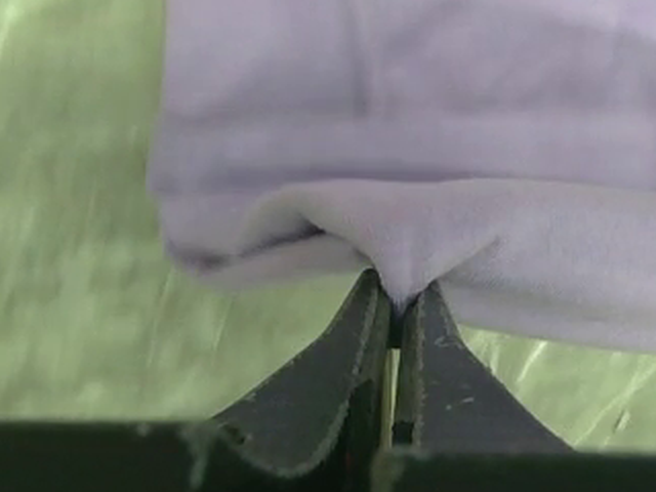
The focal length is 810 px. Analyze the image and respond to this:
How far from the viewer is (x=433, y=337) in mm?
109

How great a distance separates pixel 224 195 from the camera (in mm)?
282

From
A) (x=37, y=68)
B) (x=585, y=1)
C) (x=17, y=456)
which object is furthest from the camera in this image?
(x=585, y=1)

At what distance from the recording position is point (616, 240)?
17.3cm

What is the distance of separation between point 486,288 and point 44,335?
17.4cm

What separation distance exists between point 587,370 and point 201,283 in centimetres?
20.6

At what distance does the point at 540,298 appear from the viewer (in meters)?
0.167

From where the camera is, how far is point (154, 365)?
0.300 meters

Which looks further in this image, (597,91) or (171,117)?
(597,91)

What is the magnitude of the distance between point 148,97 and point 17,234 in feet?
0.196

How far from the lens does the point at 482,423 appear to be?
8.1 cm

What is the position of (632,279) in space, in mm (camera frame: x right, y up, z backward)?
(68, -8, -172)

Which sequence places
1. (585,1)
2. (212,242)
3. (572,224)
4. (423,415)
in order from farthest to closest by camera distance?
(585,1) > (212,242) > (572,224) > (423,415)

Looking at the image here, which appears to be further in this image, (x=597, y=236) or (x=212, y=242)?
(x=212, y=242)

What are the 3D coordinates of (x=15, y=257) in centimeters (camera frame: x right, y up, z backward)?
(-9.8, -0.3, -27.1)

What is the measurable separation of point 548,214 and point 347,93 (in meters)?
0.142

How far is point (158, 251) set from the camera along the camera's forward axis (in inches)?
11.37

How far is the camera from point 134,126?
0.273 m

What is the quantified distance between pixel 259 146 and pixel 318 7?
0.053 m

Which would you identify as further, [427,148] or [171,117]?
[427,148]

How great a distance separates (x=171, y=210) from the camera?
0.922 feet

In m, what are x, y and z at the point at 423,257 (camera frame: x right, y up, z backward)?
(0.017, -0.002, -0.144)
